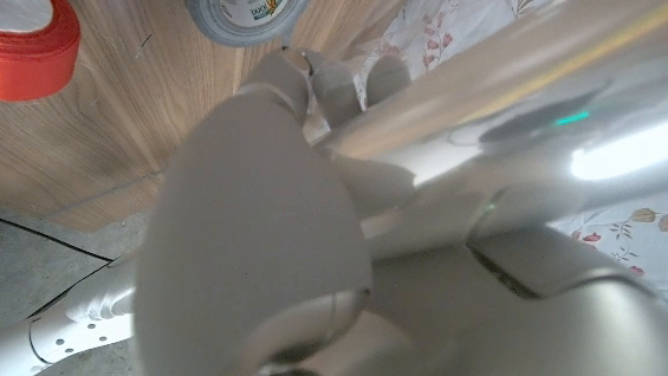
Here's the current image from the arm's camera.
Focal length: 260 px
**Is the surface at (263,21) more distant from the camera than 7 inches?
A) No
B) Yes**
B)

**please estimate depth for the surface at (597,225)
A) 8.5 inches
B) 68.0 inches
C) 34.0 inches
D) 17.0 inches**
D)

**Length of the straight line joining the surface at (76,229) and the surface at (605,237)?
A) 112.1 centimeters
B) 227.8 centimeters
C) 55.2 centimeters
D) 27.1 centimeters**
A)

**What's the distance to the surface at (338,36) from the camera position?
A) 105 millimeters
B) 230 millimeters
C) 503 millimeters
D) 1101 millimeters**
C)

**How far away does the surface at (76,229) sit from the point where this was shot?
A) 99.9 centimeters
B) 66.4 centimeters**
B)

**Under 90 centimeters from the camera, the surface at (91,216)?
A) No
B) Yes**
B)

